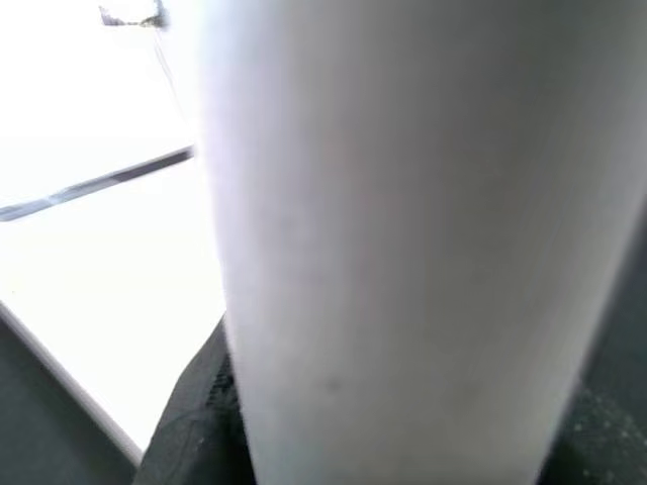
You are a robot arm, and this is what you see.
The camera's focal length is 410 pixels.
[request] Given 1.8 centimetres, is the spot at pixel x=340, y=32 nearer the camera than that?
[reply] no
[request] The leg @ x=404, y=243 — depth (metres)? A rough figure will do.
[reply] Its depth is about 0.05 metres.
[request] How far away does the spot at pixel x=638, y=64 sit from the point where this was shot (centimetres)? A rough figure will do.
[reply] The camera is 4 centimetres from the spot at pixel x=638, y=64.
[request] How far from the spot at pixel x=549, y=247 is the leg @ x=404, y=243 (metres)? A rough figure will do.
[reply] It's about 0.02 metres.
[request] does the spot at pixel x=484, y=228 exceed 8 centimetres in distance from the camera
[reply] no
